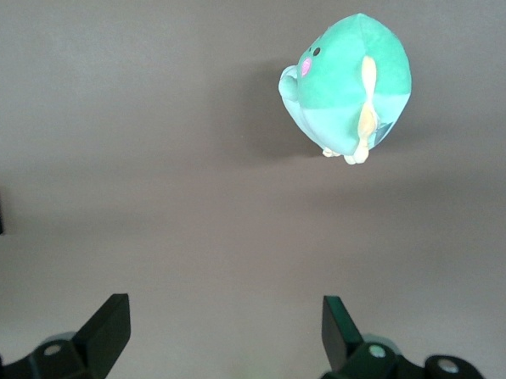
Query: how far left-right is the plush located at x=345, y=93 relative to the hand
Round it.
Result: right 9 cm
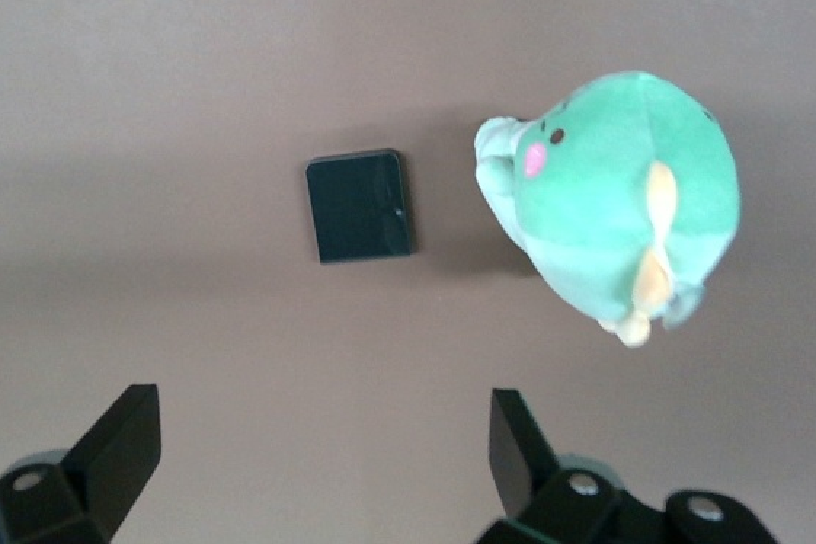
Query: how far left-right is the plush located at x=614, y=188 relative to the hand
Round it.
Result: right 12 cm
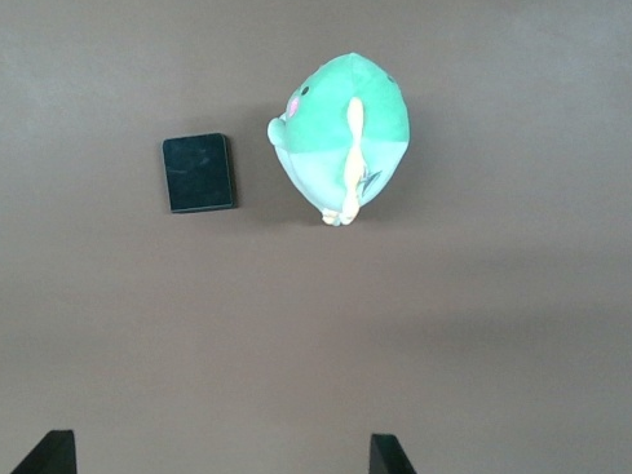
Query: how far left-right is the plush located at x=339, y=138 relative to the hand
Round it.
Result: right 7 cm
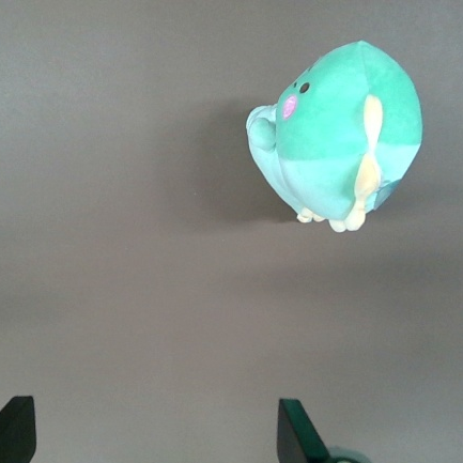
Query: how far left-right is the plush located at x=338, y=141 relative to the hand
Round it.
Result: right 12 cm
